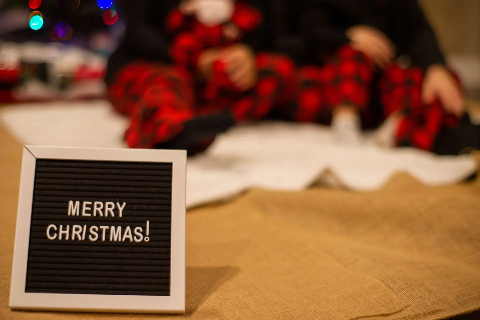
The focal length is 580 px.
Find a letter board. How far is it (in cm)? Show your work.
Location: (101, 231)
Edge pixels: (14, 251), (184, 212)
Size in the image = √((184 - 14)² + (251 - 212)²) = 174 px
Physical size ≈ 27.4 cm
Depth = focal length × physical size / size in the image = 580 × 27.4 / 174 = 91.3 cm
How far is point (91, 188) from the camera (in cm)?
91.9
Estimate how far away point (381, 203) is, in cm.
115.5
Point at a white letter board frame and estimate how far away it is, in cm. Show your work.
Location: (100, 300)
Edge pixels: (12, 269), (184, 206)
Size in the image = √((184 - 12)² + (269 - 206)²) = 183 px
Physical size ≈ 28.5 cm
Depth = focal length × physical size / size in the image = 580 × 28.5 / 183 = 90.3 cm
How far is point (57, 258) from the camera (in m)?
0.898
